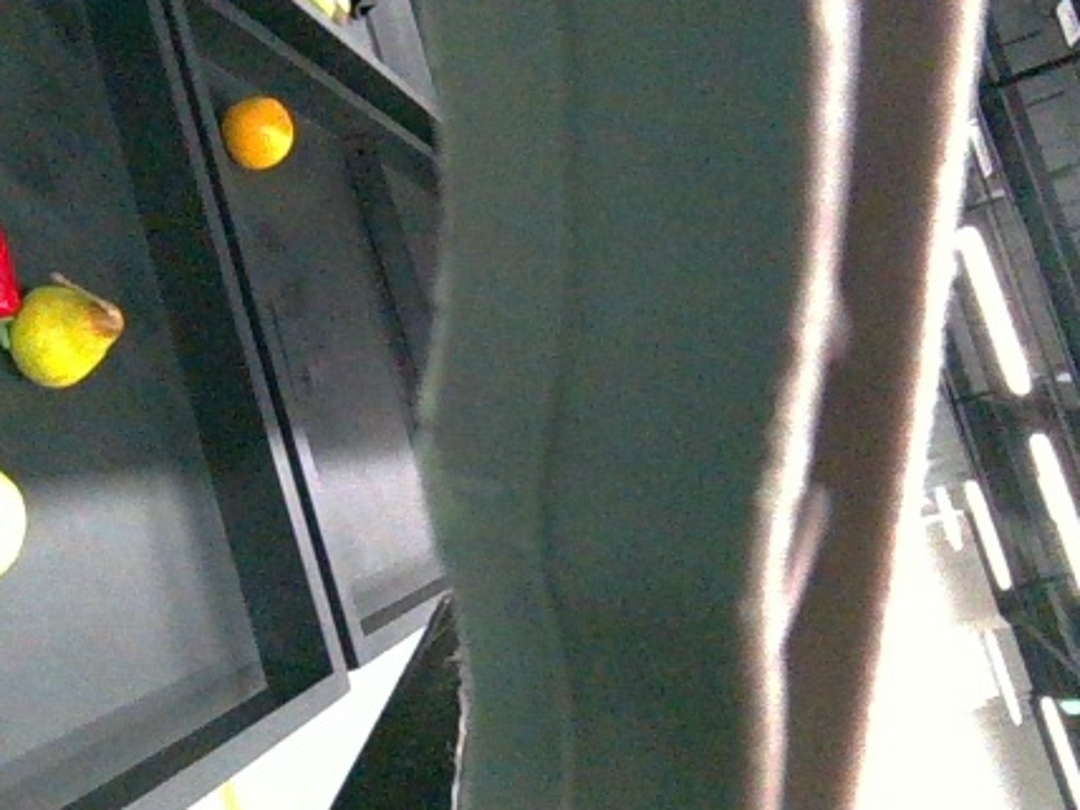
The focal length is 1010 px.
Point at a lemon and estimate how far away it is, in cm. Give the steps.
Pixel: (61, 334)
Edges: (35, 382), (85, 291)
Apparent span = sqrt((85 - 35)**2 + (382 - 291)**2) = 104 px
True span ~ 7.1 cm
Depth = focal length * true span / apparent span = 1010 * 7.1 / 104 = 69.0 cm
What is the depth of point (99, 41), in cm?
93.6
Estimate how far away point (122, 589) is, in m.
0.737
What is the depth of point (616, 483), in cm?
6.0
